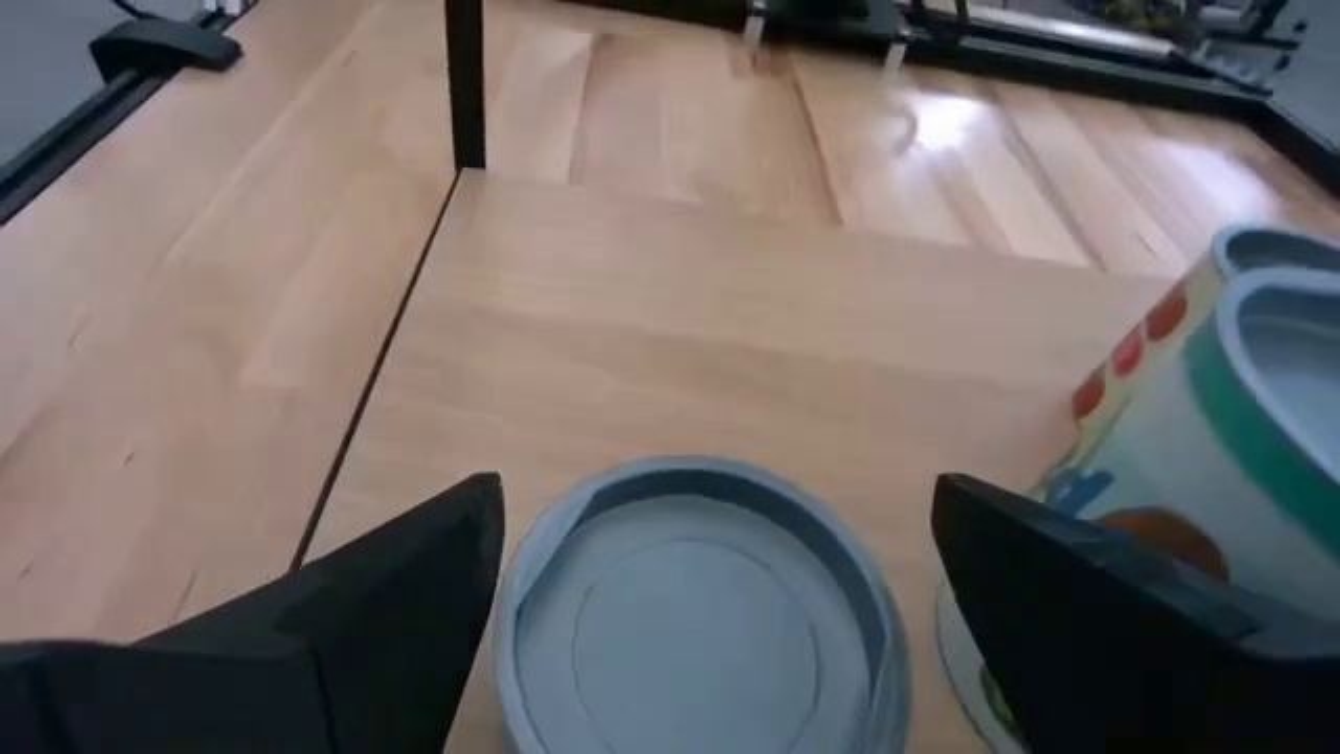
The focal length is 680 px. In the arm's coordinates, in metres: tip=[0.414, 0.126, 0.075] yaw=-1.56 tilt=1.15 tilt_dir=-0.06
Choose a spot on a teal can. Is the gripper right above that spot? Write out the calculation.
Teal can: at (691, 587)
Spot straight below the gripper: (716, 541)
Gap right in the picture ≈ -0.005 m
Gap up in the picture ≈ -0.009 m
Picture right, in the arm's axes = (cos(yaw), sin(yaw)) = (cos(-1.56), sin(-1.56)) = (0.011, -1.000)
Picture up, in the arm's axes = (-sin(yaw), cos(yaw)) = (1.000, 0.011)
Move = gap right × picture right + gap up × picture up = -0.005 × (0.011, -1.000) + (-0.009) × (1.000, 0.011) = (-0.009, 0.005) m
Target = tip + move = (0.414, 0.126) + (-0.009, 0.005) = (0.405, 0.131) m
Distance to move = √((-0.009)² + 0.005²) = 0.010 m
Lined up (within 0.02 m)? 0.010 < 0.02, so yes
